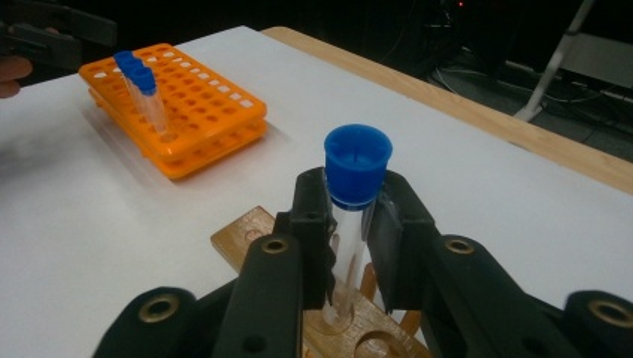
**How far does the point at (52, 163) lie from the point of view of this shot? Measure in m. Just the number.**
0.349

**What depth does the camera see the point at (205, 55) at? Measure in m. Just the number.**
0.552

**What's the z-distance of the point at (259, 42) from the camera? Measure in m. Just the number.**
0.596

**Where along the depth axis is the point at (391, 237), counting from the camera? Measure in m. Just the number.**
0.079

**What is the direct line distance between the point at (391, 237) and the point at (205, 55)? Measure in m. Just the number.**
0.564

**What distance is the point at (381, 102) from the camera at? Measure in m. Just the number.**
0.448

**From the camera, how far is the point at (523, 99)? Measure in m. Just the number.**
1.679

